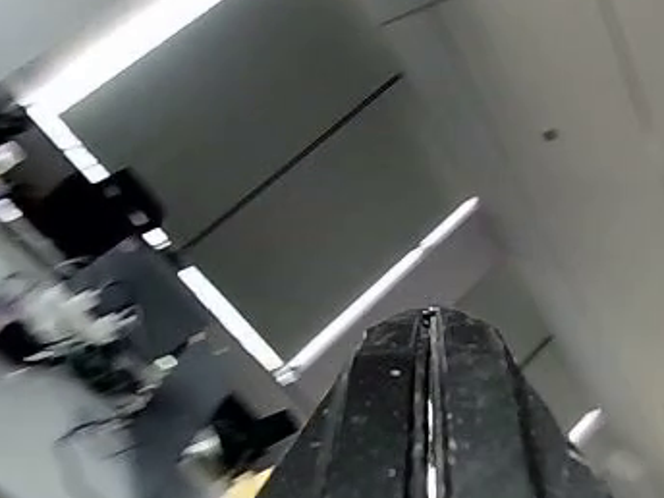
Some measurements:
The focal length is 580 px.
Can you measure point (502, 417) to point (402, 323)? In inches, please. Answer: 0.9 inches
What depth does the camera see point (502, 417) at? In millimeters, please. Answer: 63 millimeters
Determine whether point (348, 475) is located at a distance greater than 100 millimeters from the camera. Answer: no
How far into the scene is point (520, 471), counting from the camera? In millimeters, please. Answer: 57 millimeters
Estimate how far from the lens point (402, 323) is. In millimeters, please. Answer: 82 millimeters
